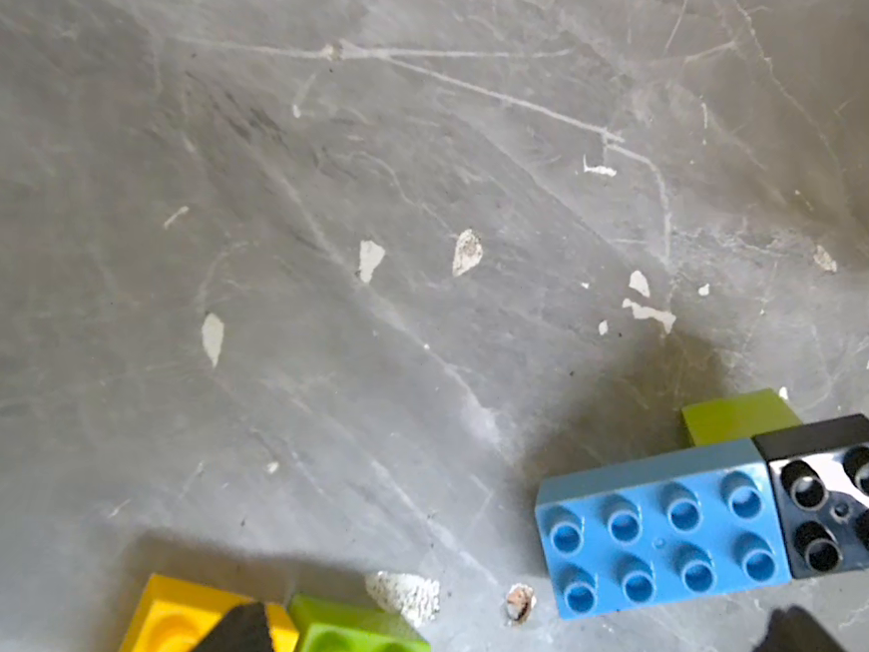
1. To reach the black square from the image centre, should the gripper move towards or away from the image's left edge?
Away from
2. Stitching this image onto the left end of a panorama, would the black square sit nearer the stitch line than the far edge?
Yes
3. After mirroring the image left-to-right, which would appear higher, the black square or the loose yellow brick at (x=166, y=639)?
The black square
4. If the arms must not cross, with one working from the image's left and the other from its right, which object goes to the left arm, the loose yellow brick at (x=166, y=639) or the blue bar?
The loose yellow brick
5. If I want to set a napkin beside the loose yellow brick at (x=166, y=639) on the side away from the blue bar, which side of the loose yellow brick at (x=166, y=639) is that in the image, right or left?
Left
